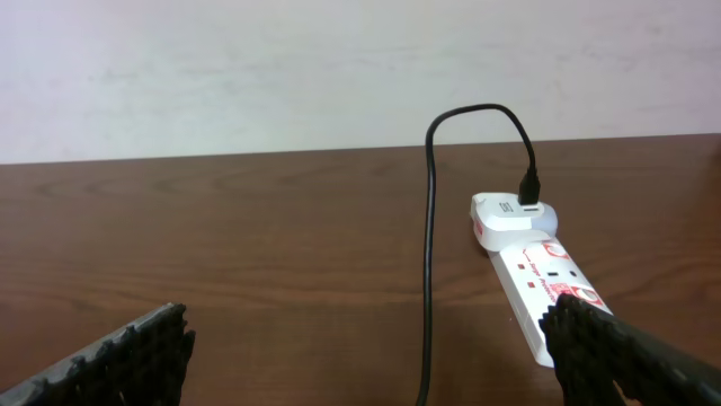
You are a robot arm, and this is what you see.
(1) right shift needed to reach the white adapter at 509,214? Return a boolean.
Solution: True
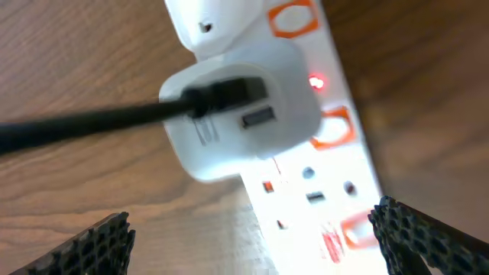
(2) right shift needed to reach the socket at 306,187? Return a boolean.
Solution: True
